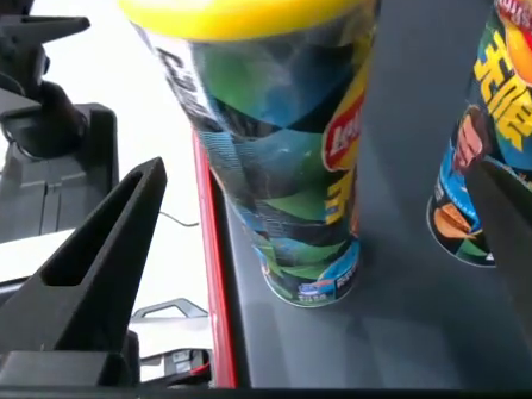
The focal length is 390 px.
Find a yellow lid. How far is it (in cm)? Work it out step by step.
Location: (194, 5)
Edge pixels: (120, 5), (354, 5)
Size in the image = 354 - 120 = 234 px
Real size ~ 4.8 cm
Distance = focal length * real size / size in the image = 390 * 4.8 / 234 = 8.0 cm
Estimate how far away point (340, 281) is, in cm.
22.0
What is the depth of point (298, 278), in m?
0.203
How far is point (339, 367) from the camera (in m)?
0.228
